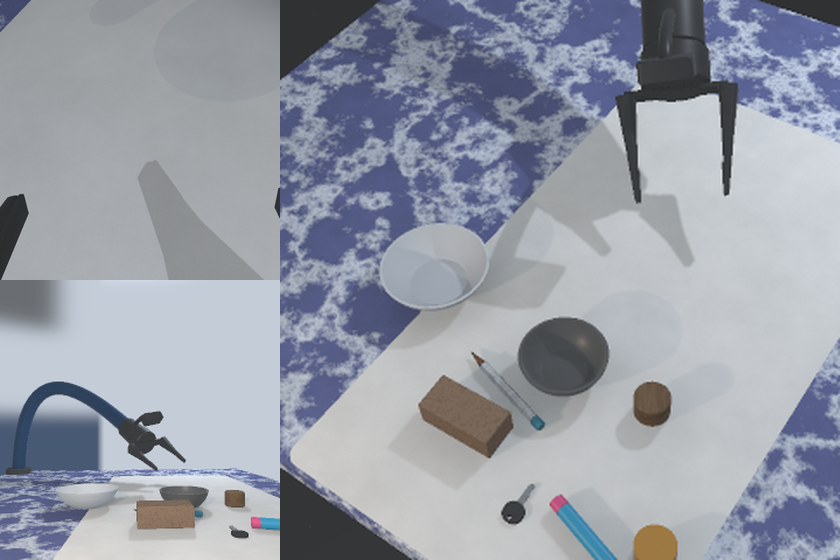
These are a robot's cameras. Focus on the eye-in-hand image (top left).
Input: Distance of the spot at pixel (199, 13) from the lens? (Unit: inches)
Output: 10.2
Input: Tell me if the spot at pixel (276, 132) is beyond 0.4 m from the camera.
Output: no
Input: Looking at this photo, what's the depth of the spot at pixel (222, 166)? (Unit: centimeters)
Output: 19.0
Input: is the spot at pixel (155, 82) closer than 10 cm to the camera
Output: no
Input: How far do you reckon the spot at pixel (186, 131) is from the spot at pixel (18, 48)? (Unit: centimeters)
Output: 15.9
